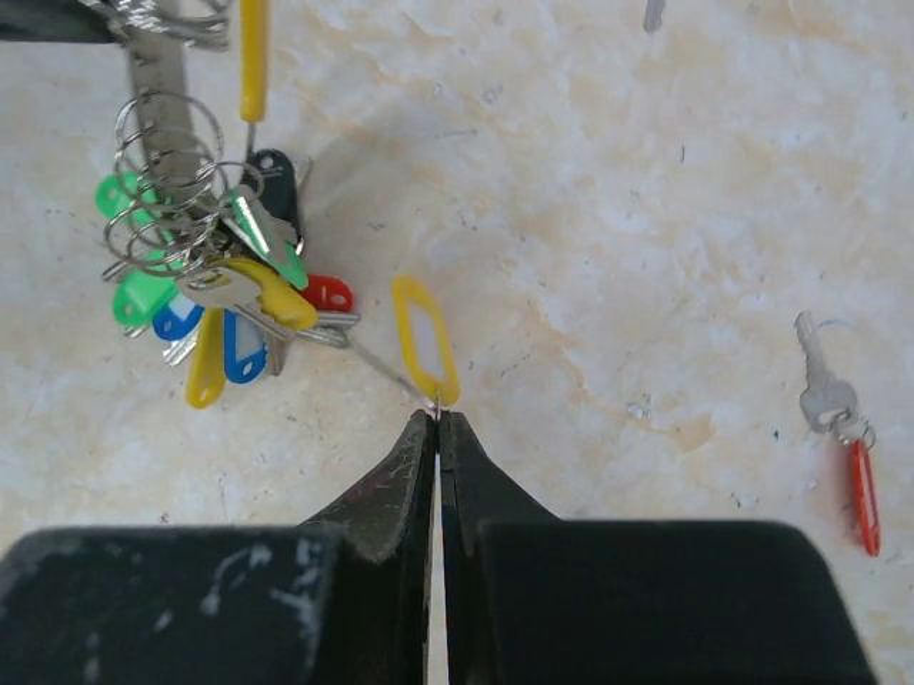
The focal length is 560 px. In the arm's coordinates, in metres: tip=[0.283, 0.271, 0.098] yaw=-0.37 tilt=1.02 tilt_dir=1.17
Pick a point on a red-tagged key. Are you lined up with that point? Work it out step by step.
Red-tagged key: pixel (861, 471)
Where the gripper would land if lowered straight down: (433, 424)
Gap right in the picture ≈ 0.181 m
Gap up in the picture ≈ -0.019 m
Picture right, in the arm's axes = (cos(yaw), sin(yaw)) = (cos(-0.37), sin(-0.37)) = (0.932, -0.362)
Picture up, in the arm's axes = (-sin(yaw), cos(yaw)) = (0.362, 0.932)
Move = gap right · picture right + gap up · picture up = 0.181 · (0.932, -0.362) + (-0.019) · (0.362, 0.932) = (0.162, -0.083) m
Target = tip + move = (0.283, 0.271) + (0.162, -0.083) = (0.445, 0.188) m
Distance to move = √(0.162² + (-0.083)²) = 0.182 m
Lined up (within 0.02 m)? 0.182 ≥ 0.02, so no
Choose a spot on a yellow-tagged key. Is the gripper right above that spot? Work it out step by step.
Yellow-tagged key: pixel (207, 371)
Where the gripper would land if lowered straight down: (433, 424)
Gap right in the picture ≈ -0.087 m
Gap up in the picture ≈ 0.019 m
Picture right, in the arm's axes = (cos(yaw), sin(yaw)) = (cos(-0.37), sin(-0.37)) = (0.932, -0.362)
Picture up, in the arm's axes = (-sin(yaw), cos(yaw)) = (0.362, 0.932)
Move = gap right · picture right + gap up · picture up = -0.087 · (0.932, -0.362) + 0.019 · (0.362, 0.932) = (-0.074, 0.049) m
Target = tip + move = (0.283, 0.271) + (-0.074, 0.049) = (0.209, 0.320) m
Distance to move = √((-0.074)² + 0.049²) = 0.089 m
Lined up (within 0.02 m)? 0.089 ≥ 0.02, so no
